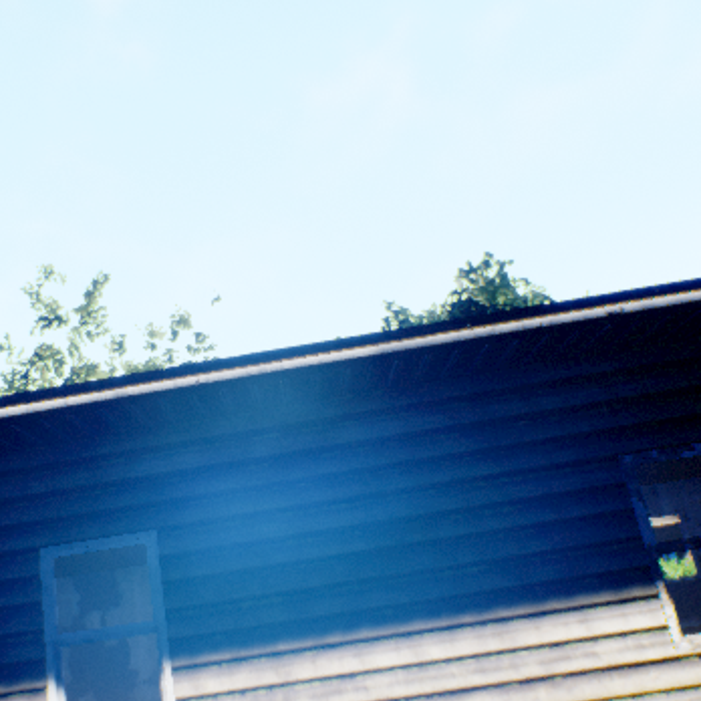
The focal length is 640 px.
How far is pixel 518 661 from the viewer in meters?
5.03

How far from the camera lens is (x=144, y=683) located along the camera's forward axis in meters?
13.4

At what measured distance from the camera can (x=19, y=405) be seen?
4334mm

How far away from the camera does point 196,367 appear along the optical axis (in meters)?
4.43

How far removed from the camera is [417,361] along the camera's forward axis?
17.6ft

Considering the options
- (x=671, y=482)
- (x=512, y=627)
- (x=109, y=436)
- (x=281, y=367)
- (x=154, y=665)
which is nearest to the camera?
(x=281, y=367)

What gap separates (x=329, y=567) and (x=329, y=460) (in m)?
0.91

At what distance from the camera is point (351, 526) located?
211 inches

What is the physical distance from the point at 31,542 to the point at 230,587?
180 cm

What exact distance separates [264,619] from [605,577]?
2782 mm

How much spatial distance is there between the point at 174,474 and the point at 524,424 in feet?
10.1

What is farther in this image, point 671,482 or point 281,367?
point 671,482

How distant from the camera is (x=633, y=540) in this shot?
5453mm

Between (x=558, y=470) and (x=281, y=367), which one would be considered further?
(x=558, y=470)

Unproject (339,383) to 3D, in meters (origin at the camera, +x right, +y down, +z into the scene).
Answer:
(-0.12, 0.31, 5.49)

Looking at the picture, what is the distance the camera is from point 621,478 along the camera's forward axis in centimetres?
564

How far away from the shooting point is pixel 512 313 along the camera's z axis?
470 centimetres

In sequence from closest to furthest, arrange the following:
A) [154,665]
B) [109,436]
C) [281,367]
[281,367] → [109,436] → [154,665]

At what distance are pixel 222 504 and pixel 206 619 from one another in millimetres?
970

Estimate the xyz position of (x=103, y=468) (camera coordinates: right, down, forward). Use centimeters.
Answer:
(-220, 105, 541)

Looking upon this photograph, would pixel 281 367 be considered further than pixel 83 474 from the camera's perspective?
No

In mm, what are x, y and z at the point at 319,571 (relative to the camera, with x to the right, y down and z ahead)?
(-268, 1855, 5192)

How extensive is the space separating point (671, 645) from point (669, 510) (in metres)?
11.6
